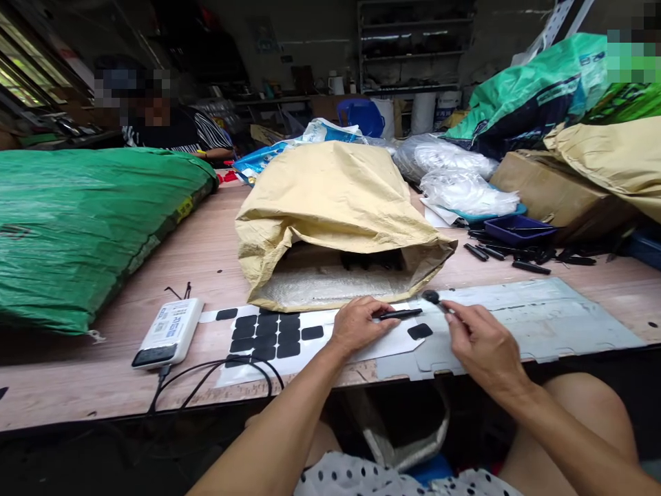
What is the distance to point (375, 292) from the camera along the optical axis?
43.5 cm

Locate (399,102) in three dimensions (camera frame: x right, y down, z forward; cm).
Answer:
(102.6, -287.2, 305.1)

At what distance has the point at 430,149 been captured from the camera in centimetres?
69.5

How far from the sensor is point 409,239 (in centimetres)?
35.5

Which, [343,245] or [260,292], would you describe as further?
[260,292]

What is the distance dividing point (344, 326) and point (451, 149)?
800mm

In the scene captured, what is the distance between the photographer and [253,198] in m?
0.496

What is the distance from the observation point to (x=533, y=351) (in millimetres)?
305

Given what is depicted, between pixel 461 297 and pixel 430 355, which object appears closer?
pixel 430 355

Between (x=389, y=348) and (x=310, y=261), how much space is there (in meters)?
0.303

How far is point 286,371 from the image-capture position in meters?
0.349

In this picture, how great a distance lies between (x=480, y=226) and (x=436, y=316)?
0.382m

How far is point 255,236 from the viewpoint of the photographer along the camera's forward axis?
46.6 centimetres

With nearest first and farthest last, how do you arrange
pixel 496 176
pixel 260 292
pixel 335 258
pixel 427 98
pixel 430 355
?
pixel 430 355
pixel 260 292
pixel 335 258
pixel 496 176
pixel 427 98

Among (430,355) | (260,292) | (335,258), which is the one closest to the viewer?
(430,355)

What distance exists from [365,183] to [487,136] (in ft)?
1.678

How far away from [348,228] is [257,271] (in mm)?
218

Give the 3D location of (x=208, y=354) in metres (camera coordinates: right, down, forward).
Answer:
(-0.211, 0.248, 0.408)

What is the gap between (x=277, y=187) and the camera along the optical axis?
52.3 centimetres

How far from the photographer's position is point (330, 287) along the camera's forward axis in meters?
0.475

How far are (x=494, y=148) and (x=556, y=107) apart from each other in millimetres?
171

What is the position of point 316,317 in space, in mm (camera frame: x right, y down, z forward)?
(-25, 177, 423)

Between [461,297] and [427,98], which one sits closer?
[461,297]
